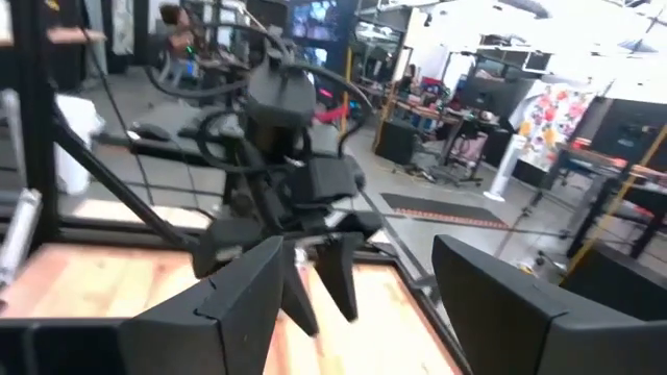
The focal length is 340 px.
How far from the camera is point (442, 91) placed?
5335mm

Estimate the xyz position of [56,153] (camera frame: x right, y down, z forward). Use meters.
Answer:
(-0.466, -0.062, 0.569)

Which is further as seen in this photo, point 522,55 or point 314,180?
point 522,55

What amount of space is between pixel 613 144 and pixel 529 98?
3.059 meters

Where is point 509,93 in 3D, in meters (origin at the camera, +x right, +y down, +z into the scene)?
(2.478, -1.348, 4.668)

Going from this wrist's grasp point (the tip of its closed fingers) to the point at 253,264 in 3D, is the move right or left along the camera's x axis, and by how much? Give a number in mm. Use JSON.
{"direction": "left", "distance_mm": 29}

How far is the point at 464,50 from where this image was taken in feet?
17.805

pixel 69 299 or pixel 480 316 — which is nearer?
pixel 480 316

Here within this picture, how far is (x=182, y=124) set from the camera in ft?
3.959

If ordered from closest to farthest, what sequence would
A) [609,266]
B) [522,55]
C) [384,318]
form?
[384,318] → [609,266] → [522,55]

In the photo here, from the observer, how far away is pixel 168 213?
0.804 meters

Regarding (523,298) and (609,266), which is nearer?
(523,298)

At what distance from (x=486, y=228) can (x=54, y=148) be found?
3.737 meters

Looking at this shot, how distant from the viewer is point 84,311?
0.504 meters

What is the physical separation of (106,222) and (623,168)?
304.5cm

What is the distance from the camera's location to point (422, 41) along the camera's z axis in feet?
18.023

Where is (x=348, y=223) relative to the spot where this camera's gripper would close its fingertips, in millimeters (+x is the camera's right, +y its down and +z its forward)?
(8, 16, 240)

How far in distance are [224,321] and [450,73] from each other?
20.094ft

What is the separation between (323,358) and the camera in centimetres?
53.5

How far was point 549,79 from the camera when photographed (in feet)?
16.734

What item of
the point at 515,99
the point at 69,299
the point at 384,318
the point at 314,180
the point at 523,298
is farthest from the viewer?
the point at 515,99

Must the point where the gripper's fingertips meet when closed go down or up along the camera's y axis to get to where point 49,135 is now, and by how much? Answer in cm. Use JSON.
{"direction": "up", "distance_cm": 10.7}

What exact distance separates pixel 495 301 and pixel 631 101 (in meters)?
3.260

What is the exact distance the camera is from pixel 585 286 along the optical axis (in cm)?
211.2

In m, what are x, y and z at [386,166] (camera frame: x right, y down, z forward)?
(0.796, -0.346, 4.886)

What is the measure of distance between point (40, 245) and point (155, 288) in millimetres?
233

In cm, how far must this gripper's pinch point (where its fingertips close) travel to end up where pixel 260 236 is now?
17.5
